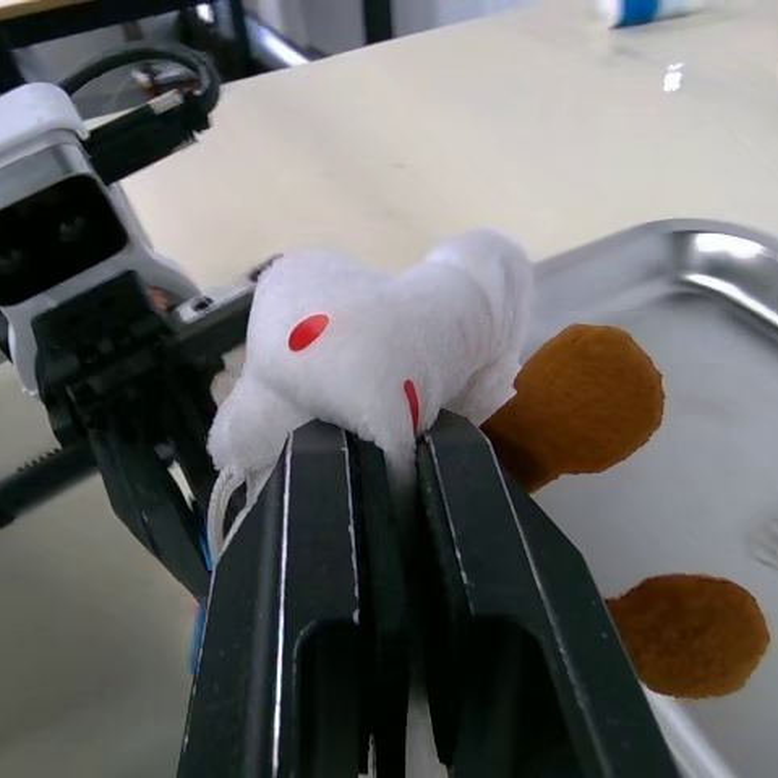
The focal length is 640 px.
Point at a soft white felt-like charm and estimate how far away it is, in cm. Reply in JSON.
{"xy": [354, 347], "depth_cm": 8.6}
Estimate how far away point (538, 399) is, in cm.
9.8
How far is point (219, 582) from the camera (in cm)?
6.3
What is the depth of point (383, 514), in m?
0.07
